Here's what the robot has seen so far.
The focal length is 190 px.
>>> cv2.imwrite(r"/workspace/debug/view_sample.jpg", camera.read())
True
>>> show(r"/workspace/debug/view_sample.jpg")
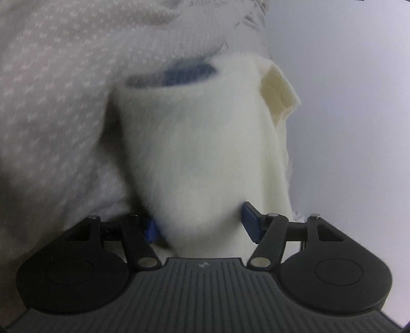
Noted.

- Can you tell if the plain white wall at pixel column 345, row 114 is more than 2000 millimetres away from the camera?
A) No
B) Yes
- A
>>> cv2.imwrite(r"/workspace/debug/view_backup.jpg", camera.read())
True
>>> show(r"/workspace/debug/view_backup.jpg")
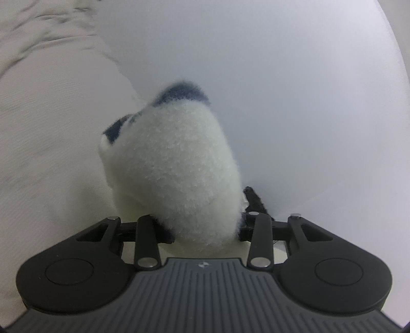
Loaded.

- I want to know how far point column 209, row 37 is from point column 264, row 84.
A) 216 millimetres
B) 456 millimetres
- B
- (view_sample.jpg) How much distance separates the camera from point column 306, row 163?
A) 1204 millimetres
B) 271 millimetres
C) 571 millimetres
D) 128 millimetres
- A
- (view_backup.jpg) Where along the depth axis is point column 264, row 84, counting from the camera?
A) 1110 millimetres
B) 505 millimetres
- A
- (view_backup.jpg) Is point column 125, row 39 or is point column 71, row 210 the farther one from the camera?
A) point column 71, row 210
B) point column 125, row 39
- B
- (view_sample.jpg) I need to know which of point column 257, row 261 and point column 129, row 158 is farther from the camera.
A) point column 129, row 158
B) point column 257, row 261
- A
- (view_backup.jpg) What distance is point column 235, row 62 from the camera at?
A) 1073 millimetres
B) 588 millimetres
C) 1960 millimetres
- A
